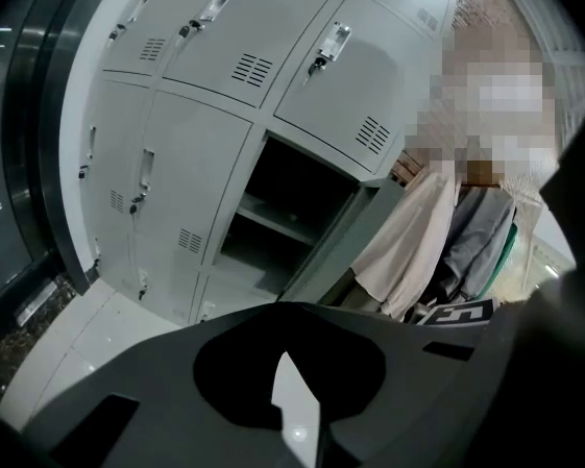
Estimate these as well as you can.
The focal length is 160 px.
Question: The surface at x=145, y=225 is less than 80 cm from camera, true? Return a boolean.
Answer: True

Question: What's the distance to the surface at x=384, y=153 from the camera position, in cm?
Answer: 30.4

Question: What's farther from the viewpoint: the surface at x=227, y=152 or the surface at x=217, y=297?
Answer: surface at x=217, y=297

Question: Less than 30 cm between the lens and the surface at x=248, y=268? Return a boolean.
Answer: False

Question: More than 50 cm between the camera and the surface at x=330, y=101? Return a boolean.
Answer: False

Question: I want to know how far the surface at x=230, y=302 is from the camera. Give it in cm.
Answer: 52.8

